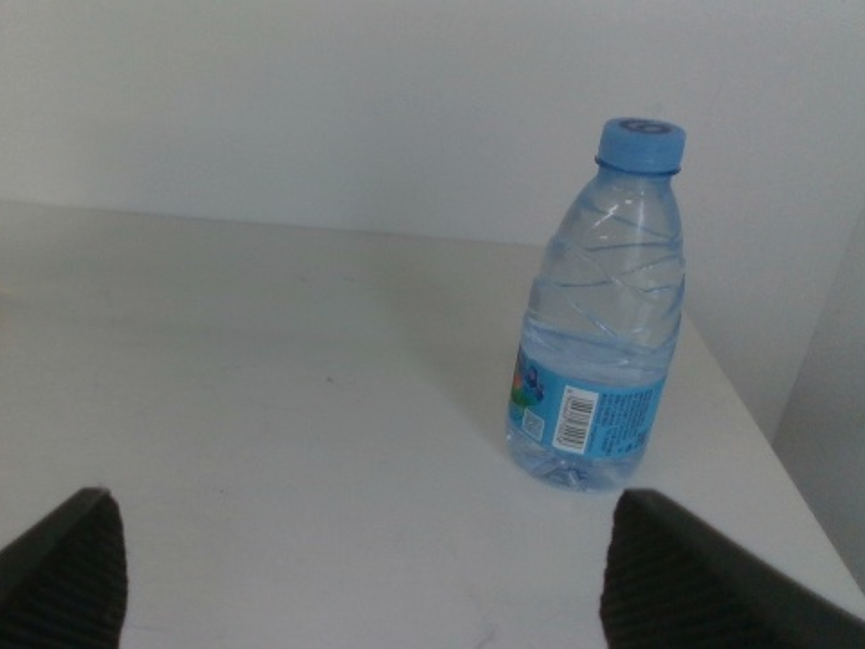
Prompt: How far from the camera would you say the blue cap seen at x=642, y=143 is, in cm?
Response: Approximately 31.5 cm.

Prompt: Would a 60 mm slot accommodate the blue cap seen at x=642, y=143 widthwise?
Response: Yes.

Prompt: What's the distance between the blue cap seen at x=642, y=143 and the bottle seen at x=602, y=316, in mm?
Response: They're about 73 mm apart.

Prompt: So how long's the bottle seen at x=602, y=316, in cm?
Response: My estimate is 16.7 cm.

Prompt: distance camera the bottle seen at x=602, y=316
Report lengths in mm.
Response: Roughly 346 mm.

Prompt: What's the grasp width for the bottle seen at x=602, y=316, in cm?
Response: Something like 6.2 cm.

